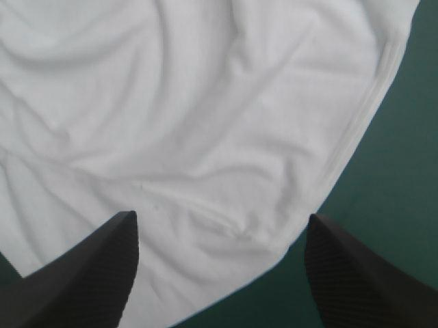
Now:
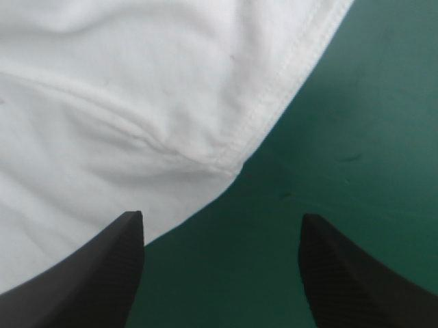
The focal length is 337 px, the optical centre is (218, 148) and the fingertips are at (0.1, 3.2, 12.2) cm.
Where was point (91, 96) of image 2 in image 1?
[205, 206]
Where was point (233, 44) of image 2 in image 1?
[282, 184]
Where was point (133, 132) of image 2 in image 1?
[225, 226]
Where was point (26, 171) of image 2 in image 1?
[160, 245]
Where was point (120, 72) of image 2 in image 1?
[221, 195]
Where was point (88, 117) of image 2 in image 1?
[201, 217]
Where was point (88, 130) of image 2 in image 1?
[200, 224]
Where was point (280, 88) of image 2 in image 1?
[309, 206]
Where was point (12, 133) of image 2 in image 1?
[158, 224]
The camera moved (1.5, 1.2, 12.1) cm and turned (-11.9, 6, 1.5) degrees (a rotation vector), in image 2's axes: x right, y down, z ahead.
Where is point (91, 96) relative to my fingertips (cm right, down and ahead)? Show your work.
Same point in image 1: (205, 206)
Lens distortion: small
Without the rotation = (205, 206) rotated by (11.9, -6, -1.5) degrees = (170, 136)
Parallax in x = 170 - 91 = 79 px
Pixels from centre = 170 - 218 = -48 px
Depth = (focal length × move right - pixels from centre × move ahead) / parallax = (337 × 1.5 - (-48) × 12.1) / 79 = (505.5 - (-580.8)) / 79 = 1086.3 / 79 = 13.8 cm
Right of the camera = (x - centre x) × depth / focal length = (91 - 218) × 13.8 / 337 = -5.2 cm
Down from the camera = (y - centre y) × depth / focal length = (96 - 148) × 13.8 / 337 = -2.1 cm
Offset = (right, down, depth) - fingertips = (-5.2, -2.1, 13.8) - (0.1, 3.2, 12.2) = (-5.3, -5.3, 1.6) cm
Between the fingers? no
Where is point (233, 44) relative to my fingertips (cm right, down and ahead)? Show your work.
Same point in image 1: (282, 184)
Lens distortion: small
Without the rotation = (282, 184) rotated by (11.9, -6, -1.5) degrees = (246, 112)
Parallax in y = 112 - 44 = 68 px
Pixels from centre = 112 - 148 = -36 px
Depth = (focal length × move down - pixels from centre × move ahead) / parallax = (337 × 1.2 - (-36) × 12.1) / 68 = (404.4 - (-435.6)) / 68 = 840 / 68 = 12.4 cm
Right of the camera = (x - centre x) × depth / focal length = (233 - 218) × 12.4 / 337 = 0.6 cm
Down from the camera = (y - centre y) × depth / focal length = (44 - 148) × 12.4 / 337 = -3.8 cm
Offset = (right, down, depth) - fingertips = (0.6, -3.8, 12.4) - (0.1, 3.2, 12.2) = (0.5, -7.0, 0.2) cm
Between the fingers? no
